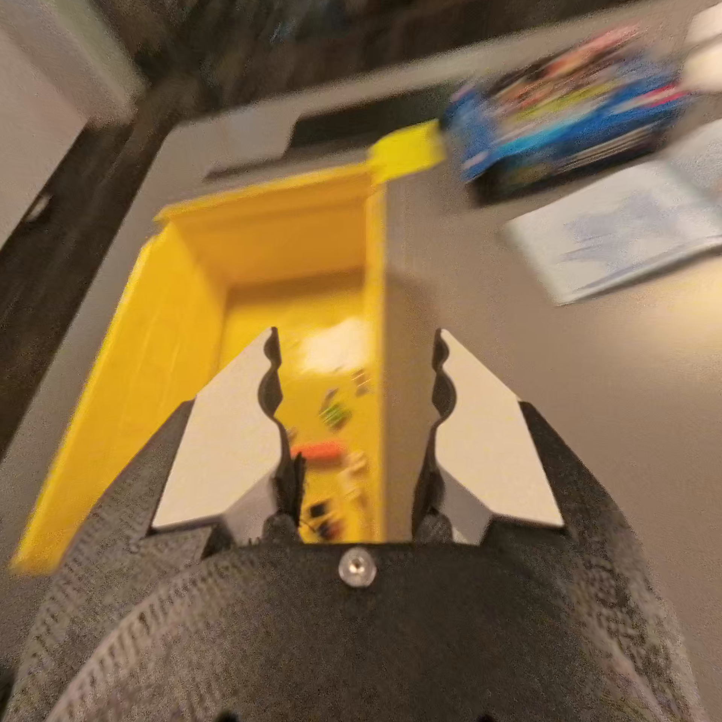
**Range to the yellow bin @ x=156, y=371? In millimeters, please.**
272 millimeters.

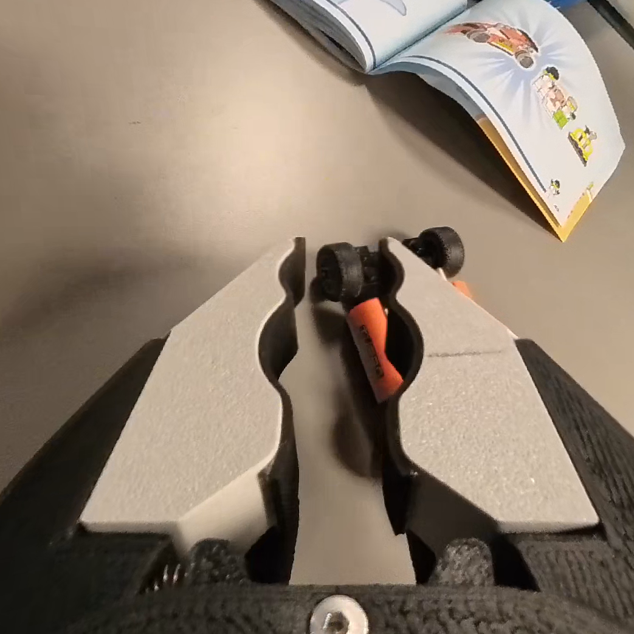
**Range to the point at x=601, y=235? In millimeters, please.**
233 millimeters.

